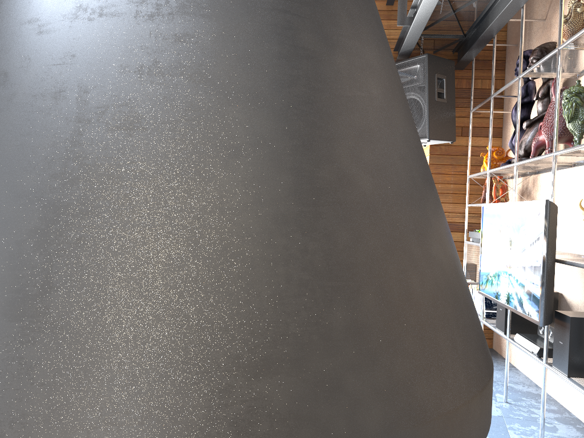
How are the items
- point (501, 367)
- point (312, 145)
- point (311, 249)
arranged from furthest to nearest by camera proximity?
point (501, 367) > point (312, 145) > point (311, 249)

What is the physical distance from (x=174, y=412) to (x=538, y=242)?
2529 millimetres

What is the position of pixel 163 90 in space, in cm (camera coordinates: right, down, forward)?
(-16, -15, 61)

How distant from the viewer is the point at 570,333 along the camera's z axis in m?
2.50

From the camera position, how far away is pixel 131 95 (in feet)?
1.98

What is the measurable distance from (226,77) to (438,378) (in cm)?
47

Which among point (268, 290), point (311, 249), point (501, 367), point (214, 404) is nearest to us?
point (214, 404)

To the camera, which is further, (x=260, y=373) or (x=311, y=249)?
(x=311, y=249)

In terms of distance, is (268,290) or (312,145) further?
(312,145)

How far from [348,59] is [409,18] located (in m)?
3.40

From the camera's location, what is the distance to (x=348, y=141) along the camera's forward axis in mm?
685

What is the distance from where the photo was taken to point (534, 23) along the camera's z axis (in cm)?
402

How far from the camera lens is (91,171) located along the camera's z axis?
572 millimetres

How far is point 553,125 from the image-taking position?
284 cm

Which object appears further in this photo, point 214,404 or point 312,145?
point 312,145

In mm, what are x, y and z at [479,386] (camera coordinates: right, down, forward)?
(268, 242, 725)

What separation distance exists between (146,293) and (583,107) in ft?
8.65

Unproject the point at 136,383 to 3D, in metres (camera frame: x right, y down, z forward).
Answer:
(-0.15, 0.16, 0.50)

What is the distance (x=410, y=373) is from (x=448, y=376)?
8 centimetres

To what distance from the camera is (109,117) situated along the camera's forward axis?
0.59 metres

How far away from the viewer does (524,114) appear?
364 centimetres

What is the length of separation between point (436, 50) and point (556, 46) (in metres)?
1.66

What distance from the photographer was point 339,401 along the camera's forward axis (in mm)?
552
